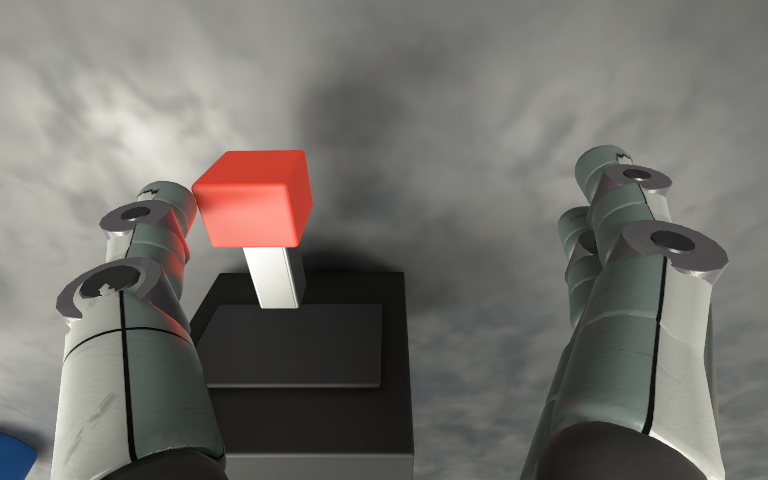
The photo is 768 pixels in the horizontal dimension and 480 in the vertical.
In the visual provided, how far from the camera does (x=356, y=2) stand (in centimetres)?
15.7

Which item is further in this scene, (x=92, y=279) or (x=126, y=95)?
(x=126, y=95)

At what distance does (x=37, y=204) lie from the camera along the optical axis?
0.715ft

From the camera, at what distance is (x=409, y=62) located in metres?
0.170

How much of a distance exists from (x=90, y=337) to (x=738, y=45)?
264mm

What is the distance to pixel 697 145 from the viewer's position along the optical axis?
19.2 cm

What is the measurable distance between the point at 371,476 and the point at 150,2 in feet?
0.767

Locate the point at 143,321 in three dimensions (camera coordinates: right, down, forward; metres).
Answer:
(-0.047, 0.016, 0.068)

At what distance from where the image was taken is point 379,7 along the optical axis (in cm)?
15.8

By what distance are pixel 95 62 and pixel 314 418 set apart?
20.0 centimetres

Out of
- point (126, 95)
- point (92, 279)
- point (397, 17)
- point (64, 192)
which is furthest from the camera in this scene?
point (64, 192)

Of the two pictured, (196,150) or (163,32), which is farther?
(196,150)

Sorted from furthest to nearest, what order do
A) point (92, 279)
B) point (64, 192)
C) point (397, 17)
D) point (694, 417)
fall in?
point (64, 192) > point (397, 17) > point (92, 279) > point (694, 417)

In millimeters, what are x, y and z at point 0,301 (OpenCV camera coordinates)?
(-290, 46, 267)

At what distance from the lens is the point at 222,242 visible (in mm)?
143

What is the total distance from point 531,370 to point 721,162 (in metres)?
0.202

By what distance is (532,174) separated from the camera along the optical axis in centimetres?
20.3

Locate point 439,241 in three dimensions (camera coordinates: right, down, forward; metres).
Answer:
(0.036, 0.001, 0.231)

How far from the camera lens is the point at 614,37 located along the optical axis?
16.3 centimetres

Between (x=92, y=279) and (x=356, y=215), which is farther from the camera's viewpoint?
(x=356, y=215)

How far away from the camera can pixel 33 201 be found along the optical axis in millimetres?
217

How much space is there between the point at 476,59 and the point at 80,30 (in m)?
0.186

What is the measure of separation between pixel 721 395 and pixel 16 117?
0.567m
